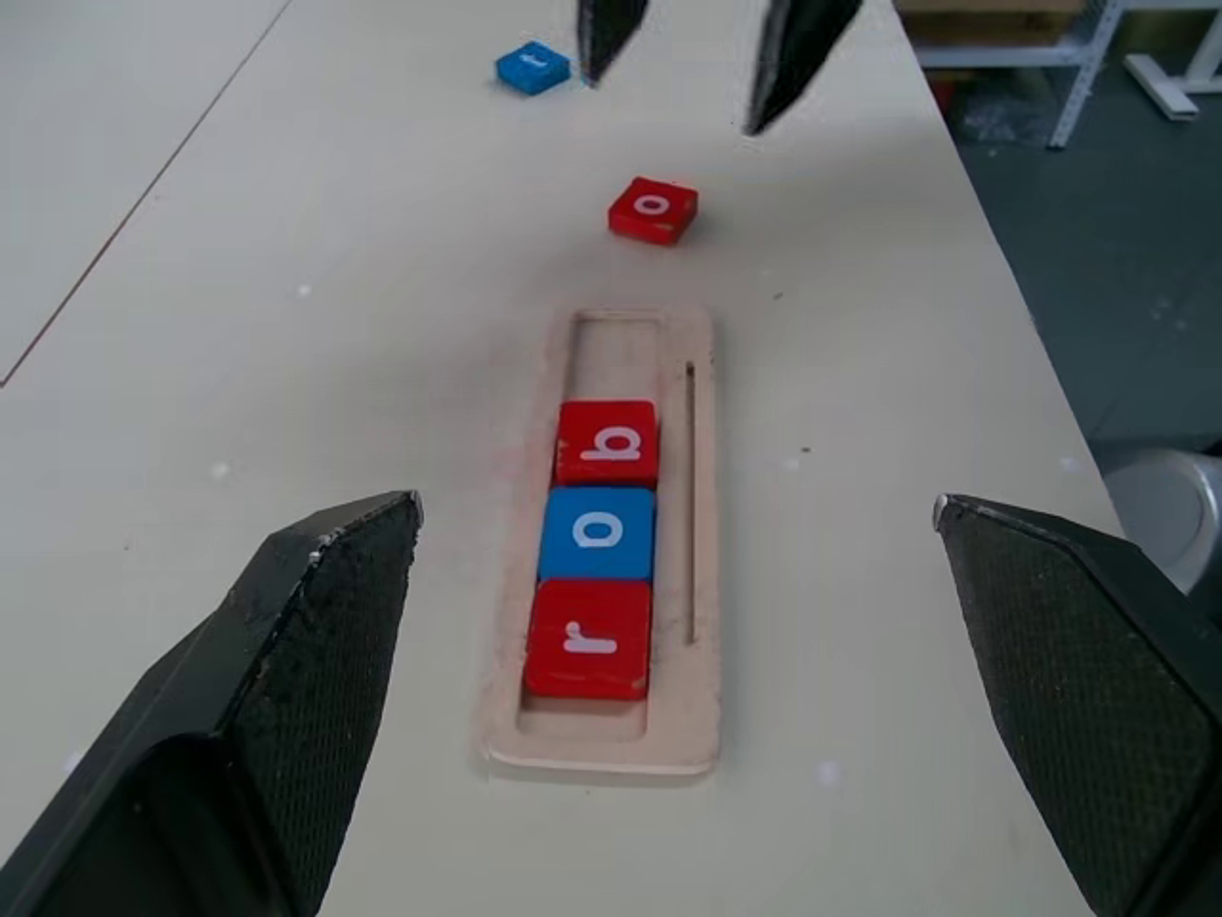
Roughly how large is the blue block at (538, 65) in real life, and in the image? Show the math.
Physical span ~ 3.4 cm
Endpoints: (503, 83), (561, 54)
Apparent span = sqrt((561 - 503)**2 + (83 - 54)**2) = 65 px
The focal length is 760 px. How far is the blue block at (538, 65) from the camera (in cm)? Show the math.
Distance from the camera = focal length * physical span / apparent span = 760 * 3.4 / 65 = 39.8 cm
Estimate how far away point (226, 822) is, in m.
0.061
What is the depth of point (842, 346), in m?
0.262
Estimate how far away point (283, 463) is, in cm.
23.3
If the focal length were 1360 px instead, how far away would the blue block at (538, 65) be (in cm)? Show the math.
Distance from the camera = focal length * physical span / apparent span = 1360 * 3.4 / 65 = 71.1 cm
